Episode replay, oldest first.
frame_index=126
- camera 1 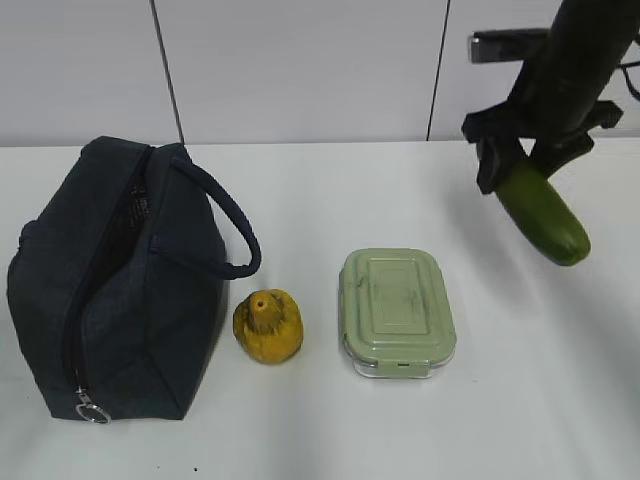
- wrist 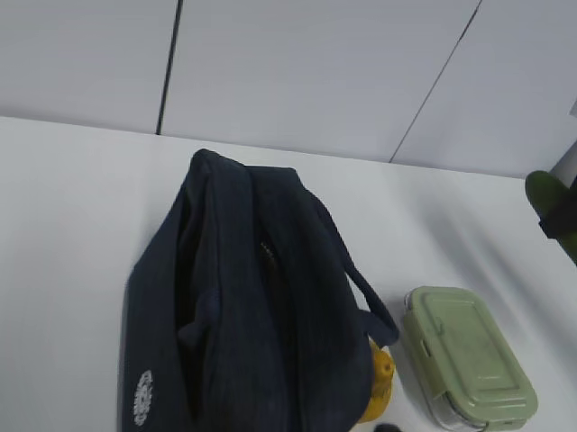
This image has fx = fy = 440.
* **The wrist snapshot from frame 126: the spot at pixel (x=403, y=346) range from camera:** 447 mm
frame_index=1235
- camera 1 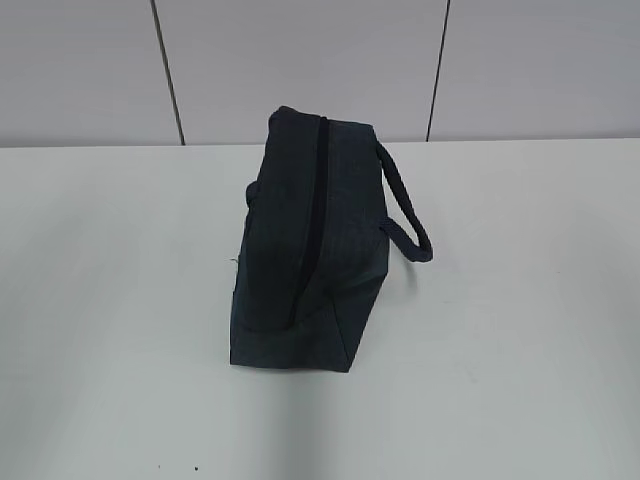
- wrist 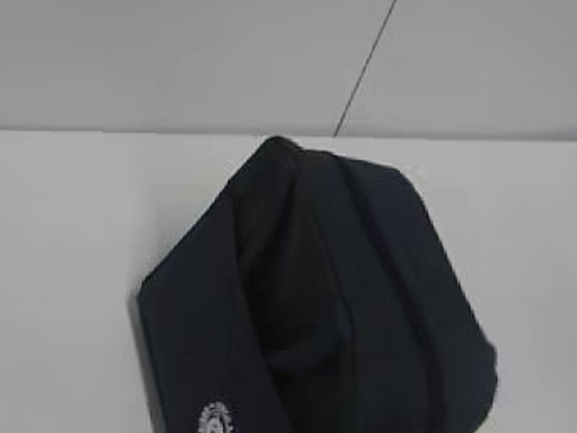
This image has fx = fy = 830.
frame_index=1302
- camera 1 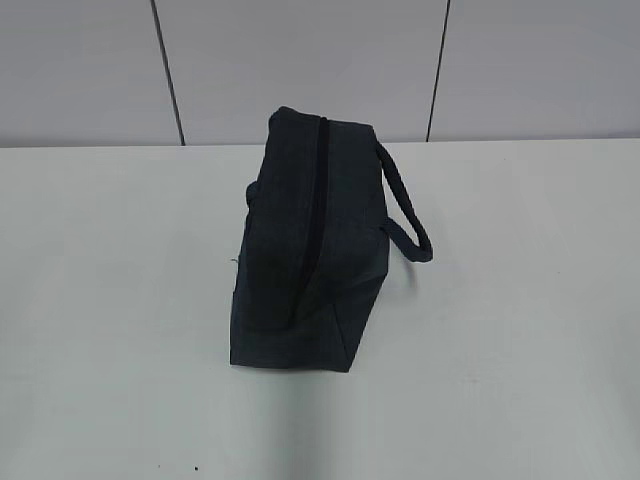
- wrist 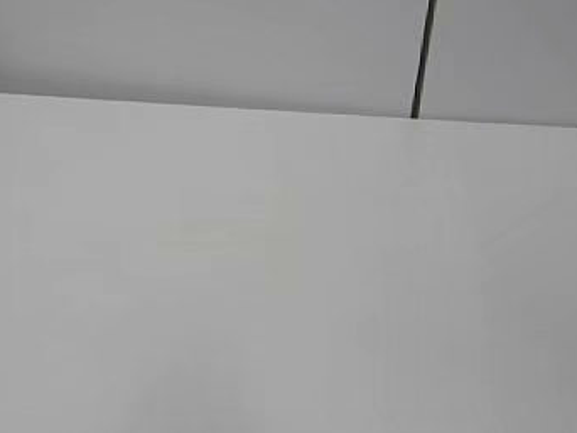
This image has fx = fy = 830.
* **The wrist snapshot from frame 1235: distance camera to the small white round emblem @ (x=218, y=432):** 425 mm
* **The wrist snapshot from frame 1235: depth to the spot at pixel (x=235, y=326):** 435 mm
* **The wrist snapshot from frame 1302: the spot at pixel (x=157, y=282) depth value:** 507 mm
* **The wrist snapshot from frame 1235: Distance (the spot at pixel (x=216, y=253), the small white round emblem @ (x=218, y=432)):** 98 mm
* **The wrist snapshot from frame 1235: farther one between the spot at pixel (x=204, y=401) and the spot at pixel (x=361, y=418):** the spot at pixel (x=204, y=401)
